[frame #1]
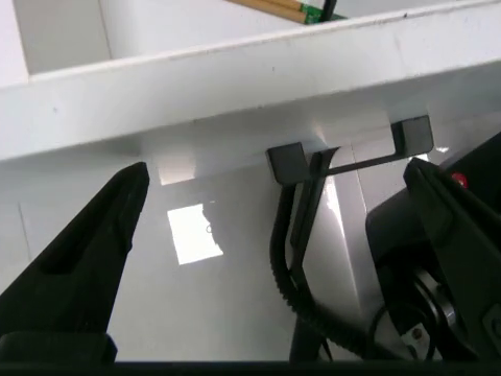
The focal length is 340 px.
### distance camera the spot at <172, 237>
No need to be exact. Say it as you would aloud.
Fifty-eight centimetres.

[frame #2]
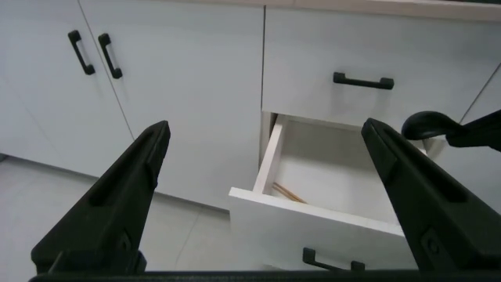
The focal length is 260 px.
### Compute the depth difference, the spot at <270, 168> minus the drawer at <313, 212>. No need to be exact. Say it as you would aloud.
Thirteen centimetres.

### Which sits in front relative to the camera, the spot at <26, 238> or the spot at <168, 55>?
The spot at <168, 55>.

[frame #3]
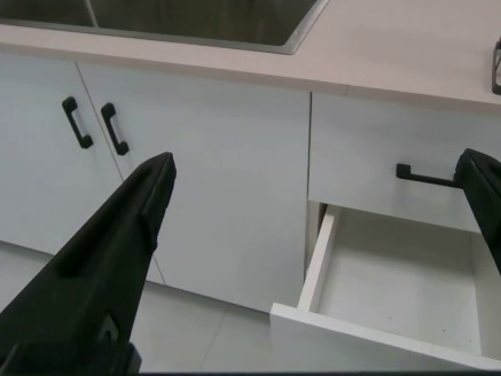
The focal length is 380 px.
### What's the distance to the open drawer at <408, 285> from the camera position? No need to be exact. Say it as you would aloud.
Sixty-nine centimetres.

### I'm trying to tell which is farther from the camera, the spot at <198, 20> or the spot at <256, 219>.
The spot at <198, 20>.

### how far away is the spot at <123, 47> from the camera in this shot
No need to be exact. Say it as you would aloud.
Fifty-nine centimetres.

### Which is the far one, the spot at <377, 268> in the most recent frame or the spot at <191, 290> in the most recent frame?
The spot at <191, 290> in the most recent frame.

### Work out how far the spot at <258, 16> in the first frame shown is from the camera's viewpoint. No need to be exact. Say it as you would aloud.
Twenty-eight centimetres.

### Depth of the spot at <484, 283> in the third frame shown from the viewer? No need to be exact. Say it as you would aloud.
Sixty-four centimetres.

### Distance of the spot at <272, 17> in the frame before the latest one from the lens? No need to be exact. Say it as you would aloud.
Forty-four centimetres.

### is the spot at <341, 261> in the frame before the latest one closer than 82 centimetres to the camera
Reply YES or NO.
YES.

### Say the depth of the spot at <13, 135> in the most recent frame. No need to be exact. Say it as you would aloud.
Eighty centimetres.

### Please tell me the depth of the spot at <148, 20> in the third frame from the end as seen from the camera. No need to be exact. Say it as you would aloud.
Twenty-seven centimetres.

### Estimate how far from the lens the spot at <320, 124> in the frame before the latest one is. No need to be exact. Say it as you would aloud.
Seventy-seven centimetres.

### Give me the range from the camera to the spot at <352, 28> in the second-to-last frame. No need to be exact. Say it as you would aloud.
Forty-two centimetres.

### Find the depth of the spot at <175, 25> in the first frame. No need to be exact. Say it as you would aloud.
Twenty-seven centimetres.

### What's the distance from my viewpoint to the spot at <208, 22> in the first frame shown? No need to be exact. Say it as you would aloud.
Twenty-seven centimetres.

